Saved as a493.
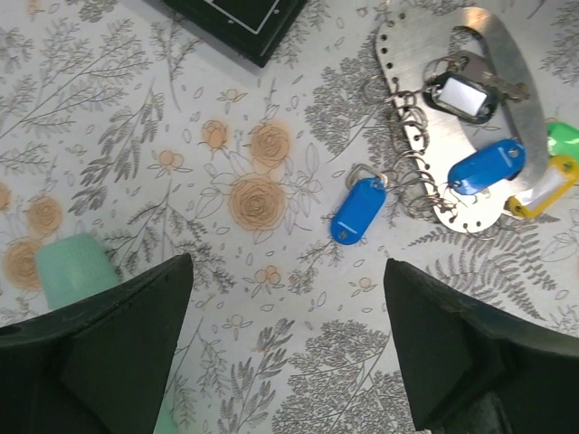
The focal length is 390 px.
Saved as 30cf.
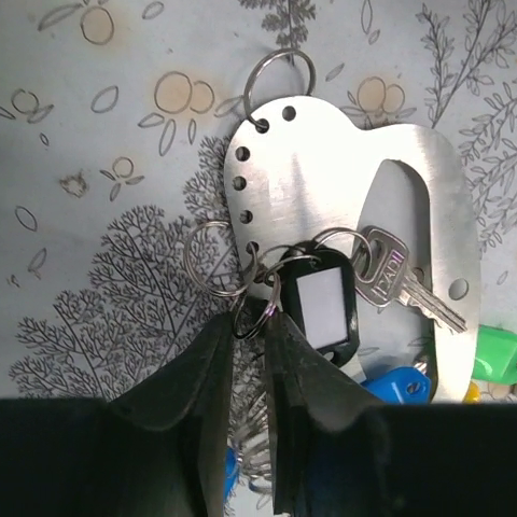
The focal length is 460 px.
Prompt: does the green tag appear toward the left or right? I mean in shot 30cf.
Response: right

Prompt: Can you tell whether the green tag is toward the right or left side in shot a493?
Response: right

